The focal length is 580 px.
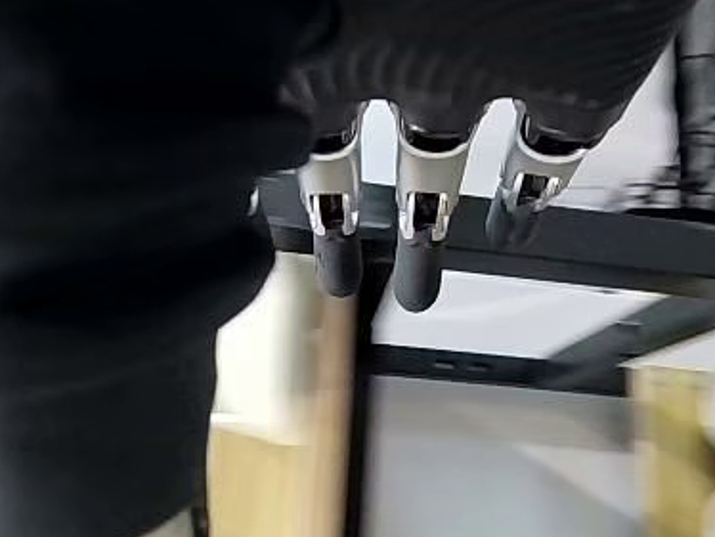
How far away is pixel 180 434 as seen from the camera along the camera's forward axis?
0.06m

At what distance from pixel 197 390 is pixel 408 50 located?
0.135ft

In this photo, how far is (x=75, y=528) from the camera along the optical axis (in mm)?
61

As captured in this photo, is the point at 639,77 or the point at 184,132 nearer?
the point at 184,132

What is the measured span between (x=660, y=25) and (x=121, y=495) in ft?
0.24

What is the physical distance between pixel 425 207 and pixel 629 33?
0.10 m

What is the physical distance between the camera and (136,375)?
5.4 centimetres

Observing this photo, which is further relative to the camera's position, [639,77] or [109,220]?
[639,77]

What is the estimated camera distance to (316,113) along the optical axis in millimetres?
70

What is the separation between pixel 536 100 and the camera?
0.07 m

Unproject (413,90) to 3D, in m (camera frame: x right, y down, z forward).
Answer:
(0.006, -0.019, 0.064)

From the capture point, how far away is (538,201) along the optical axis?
0.506 ft

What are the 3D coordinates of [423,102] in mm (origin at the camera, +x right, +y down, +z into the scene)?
(7, -18, 67)

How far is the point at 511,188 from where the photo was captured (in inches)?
5.51

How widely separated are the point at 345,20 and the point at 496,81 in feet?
0.07

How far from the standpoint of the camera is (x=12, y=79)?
38mm

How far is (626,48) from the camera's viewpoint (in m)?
0.06

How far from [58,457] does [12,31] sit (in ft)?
0.13

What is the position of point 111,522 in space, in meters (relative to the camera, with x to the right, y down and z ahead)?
(-0.027, 0.028, 0.062)
